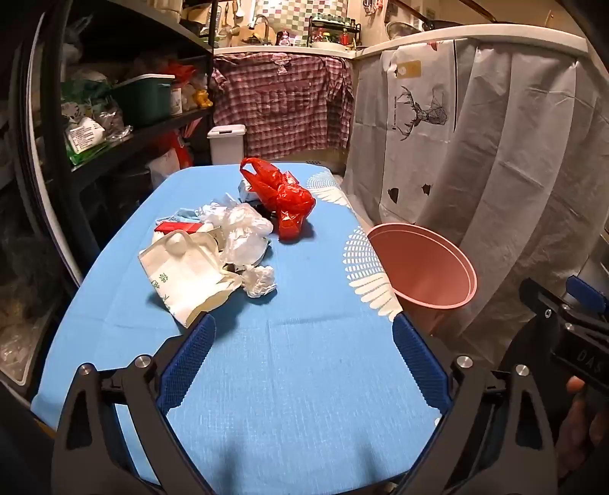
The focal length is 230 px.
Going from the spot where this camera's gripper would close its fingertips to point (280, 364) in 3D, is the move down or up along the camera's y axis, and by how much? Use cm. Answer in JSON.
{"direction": "down", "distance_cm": 7.7}

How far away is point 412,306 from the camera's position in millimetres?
323

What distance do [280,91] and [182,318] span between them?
1296 millimetres

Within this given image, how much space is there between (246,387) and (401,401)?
0.147 metres

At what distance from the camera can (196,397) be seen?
165 millimetres

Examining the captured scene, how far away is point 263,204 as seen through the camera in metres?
0.372

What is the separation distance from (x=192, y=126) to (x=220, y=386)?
1.095 m

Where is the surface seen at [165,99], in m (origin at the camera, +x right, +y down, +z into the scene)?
(-0.468, -0.499, 0.565)

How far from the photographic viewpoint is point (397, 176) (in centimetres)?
73.8

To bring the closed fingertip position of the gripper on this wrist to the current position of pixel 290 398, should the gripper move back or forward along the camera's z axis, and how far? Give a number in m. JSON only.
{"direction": "forward", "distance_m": 0.048}

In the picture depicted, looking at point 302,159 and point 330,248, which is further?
point 302,159

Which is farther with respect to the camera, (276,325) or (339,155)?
(339,155)

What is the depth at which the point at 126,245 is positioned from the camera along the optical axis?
320 mm

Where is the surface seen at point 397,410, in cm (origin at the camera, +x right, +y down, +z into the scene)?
(8.6, 15.1, 16.7)

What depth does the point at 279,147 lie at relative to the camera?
1.301 metres

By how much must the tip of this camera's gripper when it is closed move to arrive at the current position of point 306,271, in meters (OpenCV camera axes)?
(0.002, -0.004, 0.182)

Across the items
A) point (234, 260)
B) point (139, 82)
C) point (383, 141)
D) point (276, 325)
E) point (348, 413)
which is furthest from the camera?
point (383, 141)

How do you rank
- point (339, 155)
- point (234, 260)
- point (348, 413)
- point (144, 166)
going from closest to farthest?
point (348, 413), point (234, 260), point (144, 166), point (339, 155)

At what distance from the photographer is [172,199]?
0.456 meters

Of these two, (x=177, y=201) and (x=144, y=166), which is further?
(x=144, y=166)

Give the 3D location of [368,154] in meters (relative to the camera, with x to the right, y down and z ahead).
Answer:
(0.296, -0.438, 1.011)

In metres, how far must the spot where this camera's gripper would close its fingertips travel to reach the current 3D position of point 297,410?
0.114

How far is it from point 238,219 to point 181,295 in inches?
4.76

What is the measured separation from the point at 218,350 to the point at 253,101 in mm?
1310

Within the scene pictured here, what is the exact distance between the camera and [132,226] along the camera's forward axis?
1.197 ft

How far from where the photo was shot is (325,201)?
0.483m

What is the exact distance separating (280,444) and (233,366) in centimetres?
8.8
